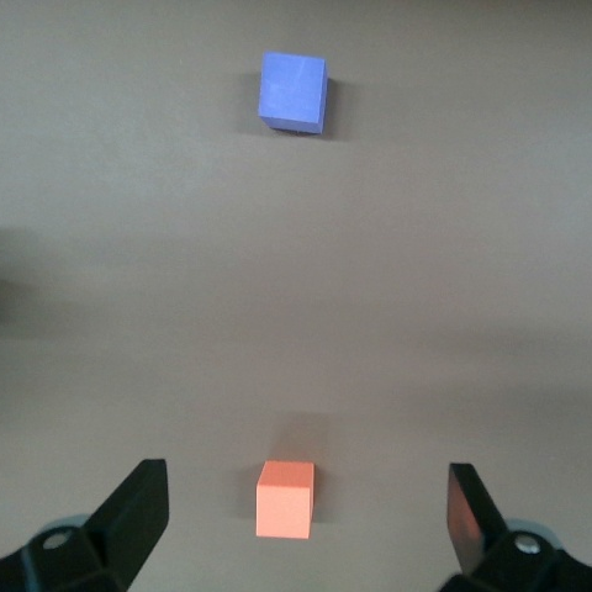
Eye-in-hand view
(1) Does the orange block at column 285, row 500 come in wider than 3 centimetres?
Solution: Yes
(2) In the image, should the purple block at column 292, row 93 move up or down to reach the orange block at column 285, row 500?
Solution: Down
